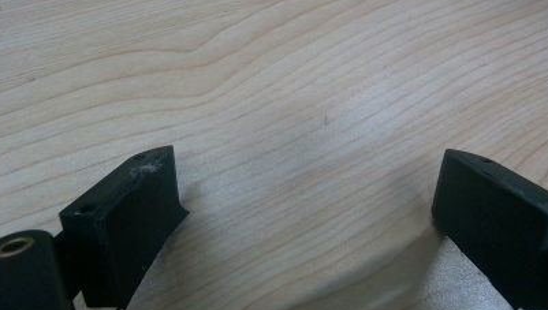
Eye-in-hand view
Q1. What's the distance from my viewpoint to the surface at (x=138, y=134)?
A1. 113 mm, roughly.

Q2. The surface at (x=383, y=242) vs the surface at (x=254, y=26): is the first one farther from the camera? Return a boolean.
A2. False

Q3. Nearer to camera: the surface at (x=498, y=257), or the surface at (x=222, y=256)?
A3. Should be the surface at (x=498, y=257).

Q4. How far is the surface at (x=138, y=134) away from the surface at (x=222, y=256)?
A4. It comes to 56 mm.

